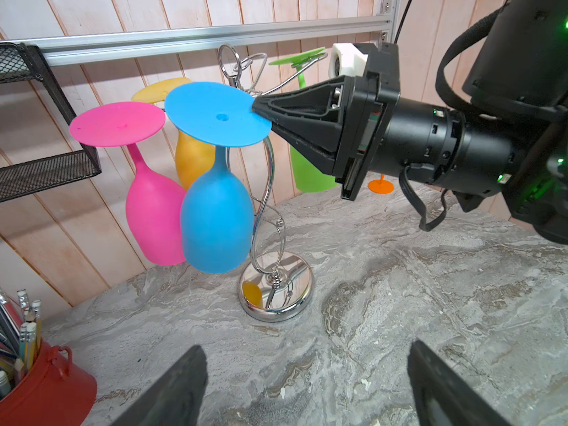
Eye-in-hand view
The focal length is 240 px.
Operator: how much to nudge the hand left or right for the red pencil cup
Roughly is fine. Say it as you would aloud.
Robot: Left three hundred four millimetres.
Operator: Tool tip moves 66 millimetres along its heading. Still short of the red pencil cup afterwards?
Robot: Yes.
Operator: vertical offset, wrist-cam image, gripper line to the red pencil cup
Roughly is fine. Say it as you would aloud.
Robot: Down two hundred nineteen millimetres.
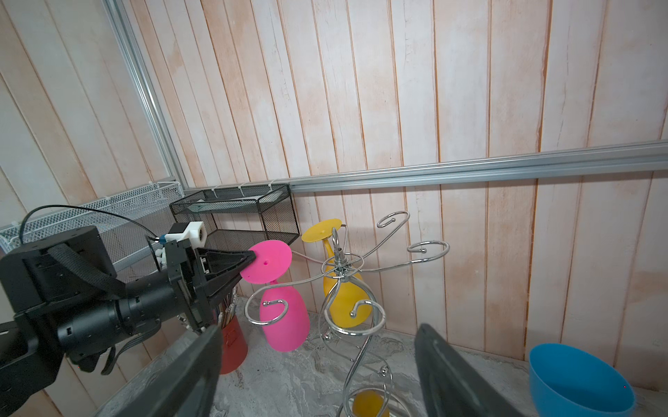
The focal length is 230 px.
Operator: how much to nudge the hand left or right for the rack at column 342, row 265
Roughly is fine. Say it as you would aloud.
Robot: Right thirty-four millimetres.
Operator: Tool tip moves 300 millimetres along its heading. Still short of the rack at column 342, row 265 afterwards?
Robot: No.
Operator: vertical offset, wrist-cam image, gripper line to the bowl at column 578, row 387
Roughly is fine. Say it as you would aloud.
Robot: Down two hundred forty-six millimetres.
